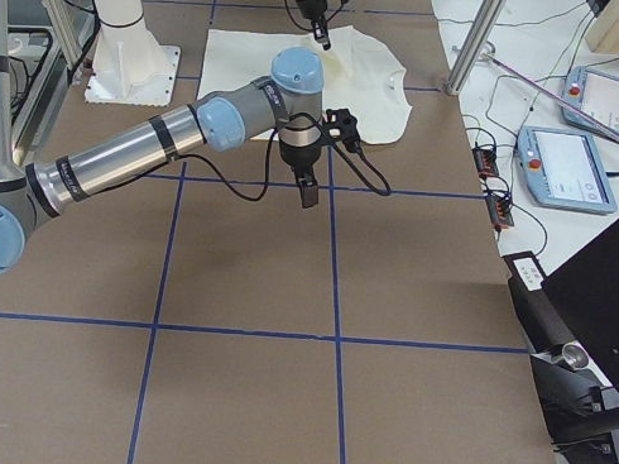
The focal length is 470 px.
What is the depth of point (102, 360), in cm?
97.9
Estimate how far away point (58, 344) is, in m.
0.999
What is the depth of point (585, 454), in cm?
96.1
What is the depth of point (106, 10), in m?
1.232
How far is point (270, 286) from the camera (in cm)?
107.4
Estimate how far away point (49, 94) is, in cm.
260.0
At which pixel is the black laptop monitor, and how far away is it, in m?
(601, 293), 0.865 m
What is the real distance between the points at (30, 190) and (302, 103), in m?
0.433
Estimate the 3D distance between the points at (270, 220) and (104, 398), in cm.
54.5
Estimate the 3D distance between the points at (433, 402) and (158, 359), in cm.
56.6
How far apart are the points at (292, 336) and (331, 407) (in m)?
0.157
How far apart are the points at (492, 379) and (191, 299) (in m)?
0.653
